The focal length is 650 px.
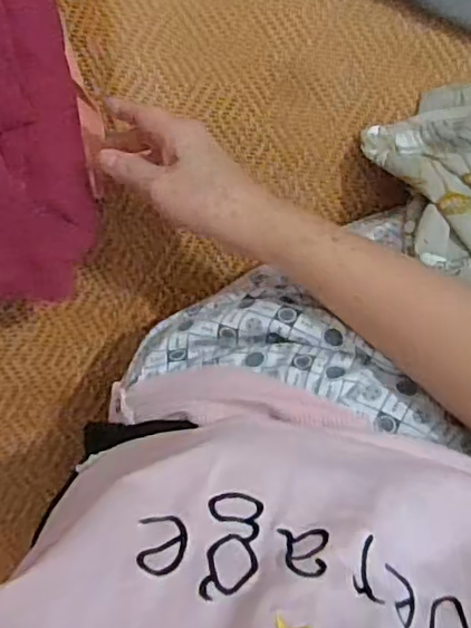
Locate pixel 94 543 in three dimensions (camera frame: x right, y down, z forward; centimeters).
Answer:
(-4.7, 7.7, 24.6)

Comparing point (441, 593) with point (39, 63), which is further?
point (39, 63)

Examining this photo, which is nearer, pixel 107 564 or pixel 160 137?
pixel 107 564

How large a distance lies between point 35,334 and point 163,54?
10.14 inches

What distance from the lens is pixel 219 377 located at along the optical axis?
1.354 feet

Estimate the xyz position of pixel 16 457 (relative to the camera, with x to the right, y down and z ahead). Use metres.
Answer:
(-0.181, 0.115, 0.596)

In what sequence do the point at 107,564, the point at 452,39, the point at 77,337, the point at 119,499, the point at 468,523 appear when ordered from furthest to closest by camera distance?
the point at 77,337, the point at 452,39, the point at 468,523, the point at 119,499, the point at 107,564

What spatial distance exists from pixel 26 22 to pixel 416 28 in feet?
0.963

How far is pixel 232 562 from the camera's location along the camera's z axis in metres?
0.253

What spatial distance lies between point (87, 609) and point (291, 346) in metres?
0.216

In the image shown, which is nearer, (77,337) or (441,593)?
(441,593)

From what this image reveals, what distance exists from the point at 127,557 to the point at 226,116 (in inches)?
14.60

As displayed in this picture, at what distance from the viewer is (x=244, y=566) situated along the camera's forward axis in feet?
0.831

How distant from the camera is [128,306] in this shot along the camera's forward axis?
0.562 m

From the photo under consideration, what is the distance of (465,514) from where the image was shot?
12.80 inches

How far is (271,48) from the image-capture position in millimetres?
505

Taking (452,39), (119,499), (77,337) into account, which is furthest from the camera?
(77,337)

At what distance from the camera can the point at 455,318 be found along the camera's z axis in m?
0.336

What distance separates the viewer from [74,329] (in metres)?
0.576

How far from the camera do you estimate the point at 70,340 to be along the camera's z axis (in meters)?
0.576

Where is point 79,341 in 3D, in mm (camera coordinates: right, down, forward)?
(-129, 20, 576)

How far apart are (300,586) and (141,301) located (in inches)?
13.83

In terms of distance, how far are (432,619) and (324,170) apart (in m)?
0.350
